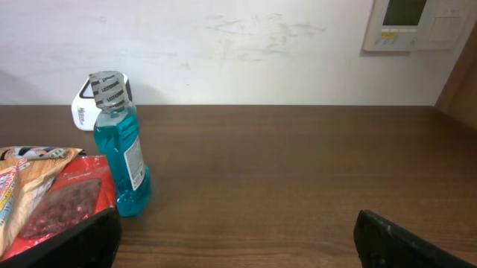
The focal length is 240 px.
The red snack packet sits 273 millimetres from the gripper's fingertips.
